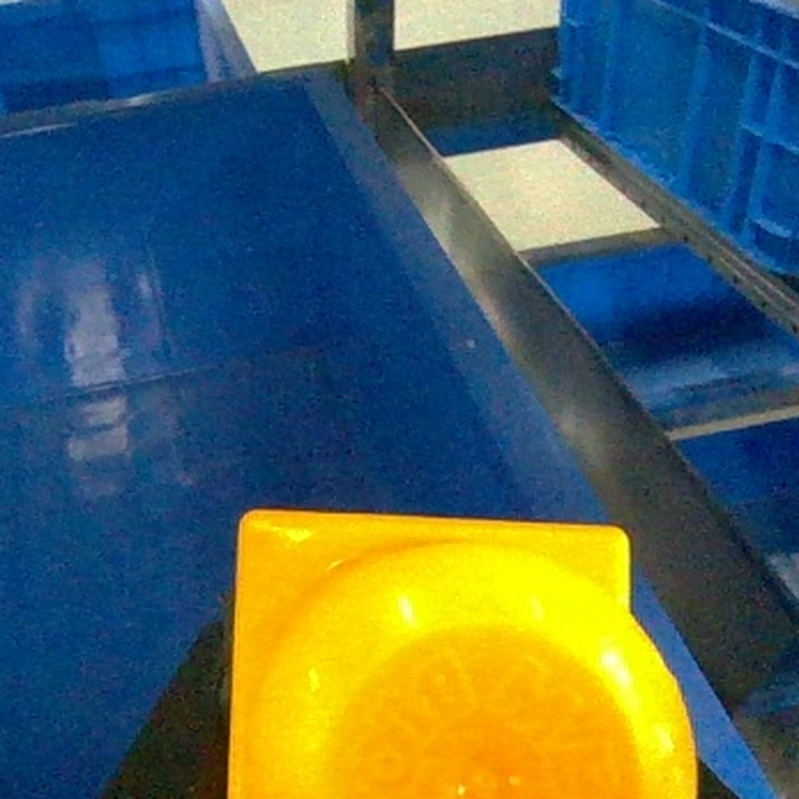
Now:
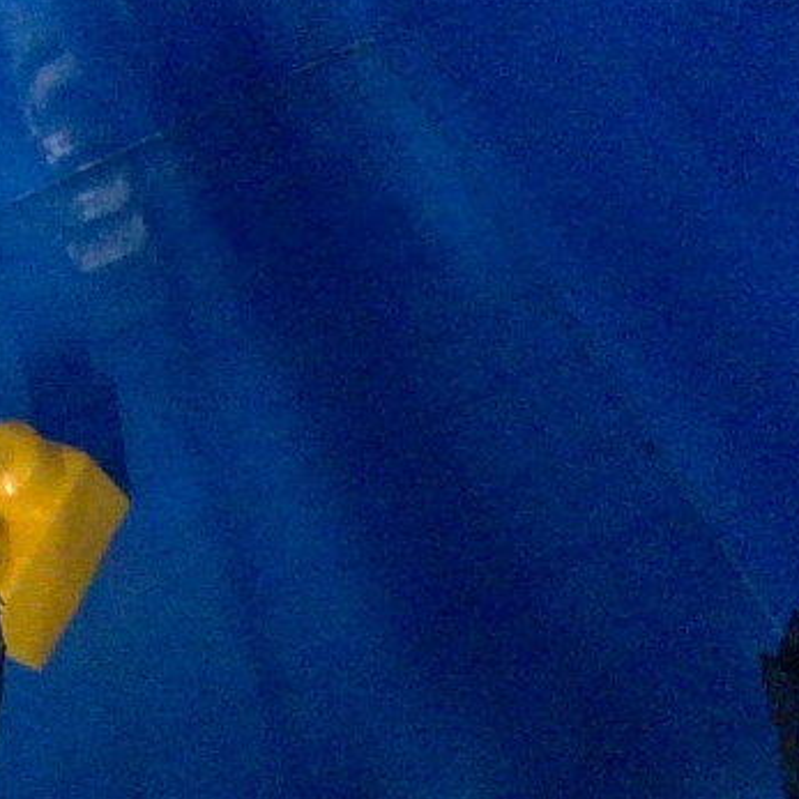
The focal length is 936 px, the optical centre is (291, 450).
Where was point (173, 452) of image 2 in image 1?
[103, 588]
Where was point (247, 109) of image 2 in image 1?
[218, 373]
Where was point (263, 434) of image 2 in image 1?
[169, 588]
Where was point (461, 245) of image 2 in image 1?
[338, 489]
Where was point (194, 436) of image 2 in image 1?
[121, 581]
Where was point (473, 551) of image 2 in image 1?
hidden
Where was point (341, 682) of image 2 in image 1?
hidden
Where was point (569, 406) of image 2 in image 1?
hidden
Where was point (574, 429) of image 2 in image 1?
hidden
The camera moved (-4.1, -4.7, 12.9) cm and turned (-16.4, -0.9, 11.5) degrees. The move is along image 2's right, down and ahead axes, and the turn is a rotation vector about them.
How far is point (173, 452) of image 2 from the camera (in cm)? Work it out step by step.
Match in image 1: (103, 588)
Lens distortion: small
Corrected for the turn = (103, 588) rotated by (16.4, 0.9, -11.5) degrees = (124, 353)
Parallax in y = 353 - 452 = -99 px
Pixels from centre = 353 - 450 = -97 px
Depth = (focal length · move down - pixels from centre · move ahead) / parallax = (936 · (-4.7) - (-97) · 12.9) / (-99) = (-4399.2 - (-1251.3)) / (-99) = -3147.9 / (-99) = 31.8 cm
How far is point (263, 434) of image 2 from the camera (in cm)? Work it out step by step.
Match in image 1: (169, 588)
Lens distortion: small
Corrected for the turn = (169, 588) rotated by (16.4, 0.9, -11.5) degrees = (187, 340)
Parallax in y = 340 - 434 = -94 px
Pixels from centre = 340 - 450 = -110 px
Depth = (focal length · move down - pixels from centre · move ahead) / parallax = (936 · (-4.7) - (-110) · 12.9) / (-94) = (-4399.2 - (-1419)) / (-94) = -2980.2 / (-94) = 31.7 cm
